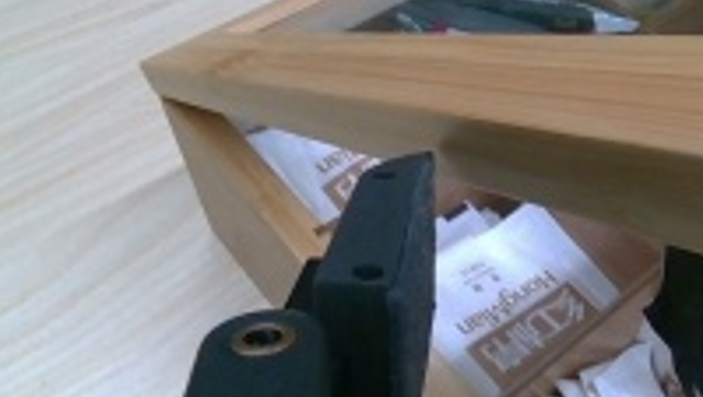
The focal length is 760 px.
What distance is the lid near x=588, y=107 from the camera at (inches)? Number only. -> 3.3
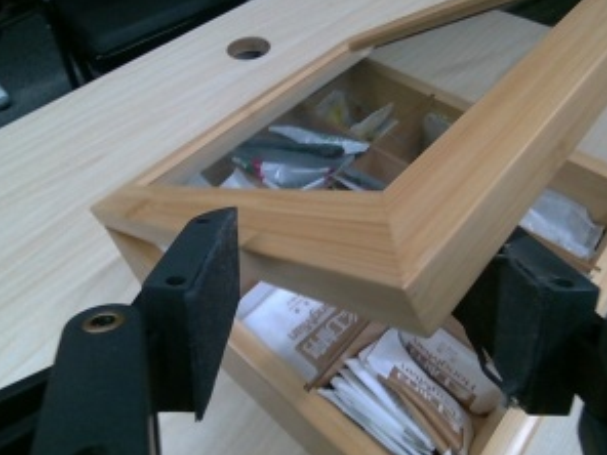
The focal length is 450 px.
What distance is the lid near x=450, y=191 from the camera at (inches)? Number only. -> 3.4
